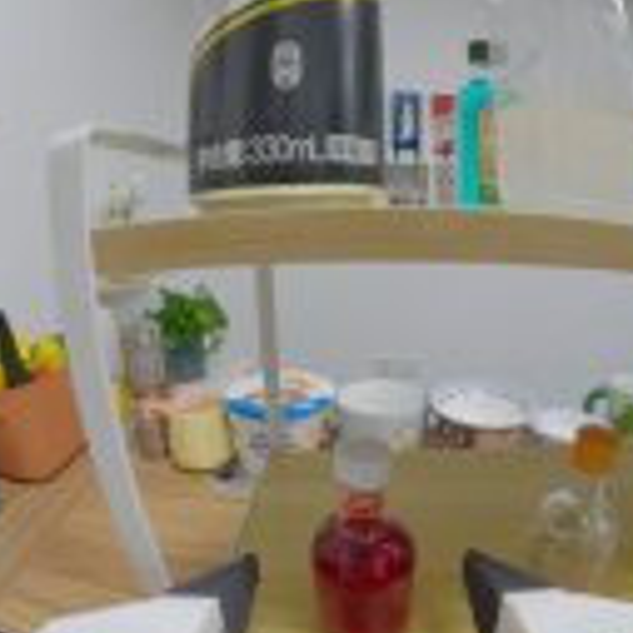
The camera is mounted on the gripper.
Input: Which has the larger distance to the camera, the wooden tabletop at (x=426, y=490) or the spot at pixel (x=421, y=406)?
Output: The spot at pixel (x=421, y=406).
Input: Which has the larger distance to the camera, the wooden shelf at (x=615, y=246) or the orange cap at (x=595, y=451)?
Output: The orange cap.
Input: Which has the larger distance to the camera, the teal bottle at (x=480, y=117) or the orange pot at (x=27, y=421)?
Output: The orange pot.
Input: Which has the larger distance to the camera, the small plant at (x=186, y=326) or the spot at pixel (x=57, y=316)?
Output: The small plant at (x=186, y=326).
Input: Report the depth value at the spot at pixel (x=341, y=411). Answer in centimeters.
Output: Roughly 53.5 cm.
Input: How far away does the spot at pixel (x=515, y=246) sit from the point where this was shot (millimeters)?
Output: Roughly 81 mm.
